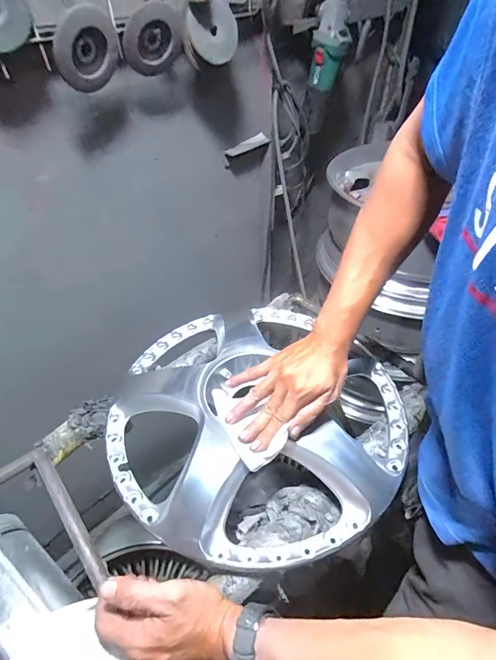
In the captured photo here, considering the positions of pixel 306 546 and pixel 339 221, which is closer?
pixel 306 546

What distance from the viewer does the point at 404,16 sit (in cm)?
98.3

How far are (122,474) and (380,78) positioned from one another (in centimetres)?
120.4

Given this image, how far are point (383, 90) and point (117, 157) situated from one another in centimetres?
86.9

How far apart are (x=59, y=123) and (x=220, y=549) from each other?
633 millimetres

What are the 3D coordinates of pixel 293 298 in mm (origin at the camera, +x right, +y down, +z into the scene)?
(94, -63, 763)

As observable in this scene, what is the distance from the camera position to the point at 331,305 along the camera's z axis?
47.5cm

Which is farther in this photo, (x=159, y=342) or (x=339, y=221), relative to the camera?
(x=339, y=221)

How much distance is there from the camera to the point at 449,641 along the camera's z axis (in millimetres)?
228

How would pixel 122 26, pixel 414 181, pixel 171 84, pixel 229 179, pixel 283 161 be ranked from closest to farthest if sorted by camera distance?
pixel 414 181 → pixel 122 26 → pixel 171 84 → pixel 229 179 → pixel 283 161

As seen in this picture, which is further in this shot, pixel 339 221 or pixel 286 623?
pixel 339 221

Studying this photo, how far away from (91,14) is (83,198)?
25.4cm

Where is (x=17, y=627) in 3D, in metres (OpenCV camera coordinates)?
(-0.217, 0.281, 0.334)

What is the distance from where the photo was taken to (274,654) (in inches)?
11.08

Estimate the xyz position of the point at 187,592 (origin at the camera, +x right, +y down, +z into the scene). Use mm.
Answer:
(-54, 239, 323)

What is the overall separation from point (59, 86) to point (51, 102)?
27mm

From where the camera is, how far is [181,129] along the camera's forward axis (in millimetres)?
702

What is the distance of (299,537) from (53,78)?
2.251ft

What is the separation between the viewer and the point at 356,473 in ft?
1.51

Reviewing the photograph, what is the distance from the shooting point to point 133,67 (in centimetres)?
55.9

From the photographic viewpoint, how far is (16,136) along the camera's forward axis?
528mm

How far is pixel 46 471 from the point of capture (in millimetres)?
506

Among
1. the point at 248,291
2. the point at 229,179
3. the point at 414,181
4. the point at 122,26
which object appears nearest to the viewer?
the point at 414,181
